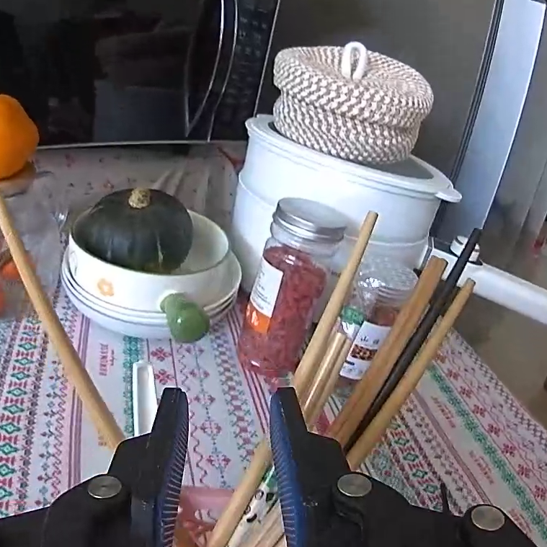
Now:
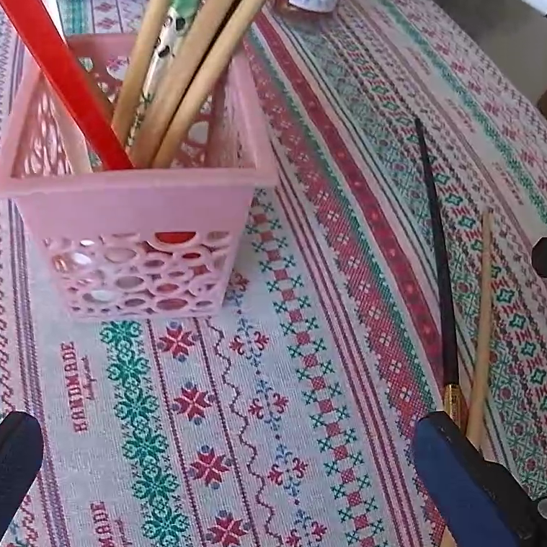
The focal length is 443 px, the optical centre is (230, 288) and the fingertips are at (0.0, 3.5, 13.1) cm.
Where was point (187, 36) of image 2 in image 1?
[273, 508]
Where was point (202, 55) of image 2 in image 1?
[284, 528]
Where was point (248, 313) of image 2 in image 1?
out of view
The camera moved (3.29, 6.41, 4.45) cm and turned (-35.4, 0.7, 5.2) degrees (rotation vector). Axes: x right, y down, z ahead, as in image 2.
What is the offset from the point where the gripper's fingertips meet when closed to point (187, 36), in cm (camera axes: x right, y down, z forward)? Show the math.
Match in image 1: (273, 508)
Lens distortion: too large to triangulate
Depth by eye ~ 13.4 cm
Right of the camera ~ -1.5 cm
Down from the camera ~ -8.7 cm
Offset = (right, down, depth) - fingertips = (-1.5, -8.7, 13.4) - (0.0, 3.5, 13.1) = (-1.5, -12.2, 0.3) cm
Between the fingers? no
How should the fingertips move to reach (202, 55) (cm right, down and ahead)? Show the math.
Match in image 1: (284, 528)
Lens distortion: too large to triangulate
Depth by eye ~ 13.6 cm
Right of the camera ~ -1.0 cm
Down from the camera ~ -8.0 cm
Offset = (right, down, depth) - fingertips = (-1.0, -8.0, 13.6) - (0.0, 3.5, 13.1) = (-1.0, -11.5, 0.5) cm
Between the fingers? no
